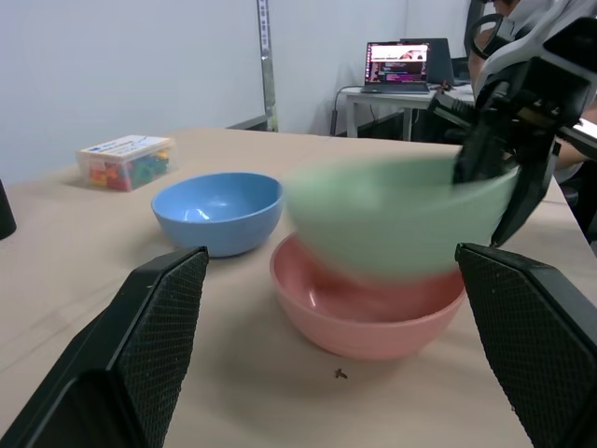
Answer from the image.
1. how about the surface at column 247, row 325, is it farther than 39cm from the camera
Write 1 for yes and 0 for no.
0
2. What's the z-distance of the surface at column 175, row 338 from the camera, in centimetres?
Roughly 7.7cm.
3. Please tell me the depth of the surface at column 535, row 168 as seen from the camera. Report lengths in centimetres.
About 21.3cm from the camera.
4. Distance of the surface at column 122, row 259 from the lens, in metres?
Its depth is about 0.380m.
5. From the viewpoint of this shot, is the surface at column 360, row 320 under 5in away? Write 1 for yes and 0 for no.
0
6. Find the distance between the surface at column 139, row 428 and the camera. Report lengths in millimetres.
I'd estimate 62mm.
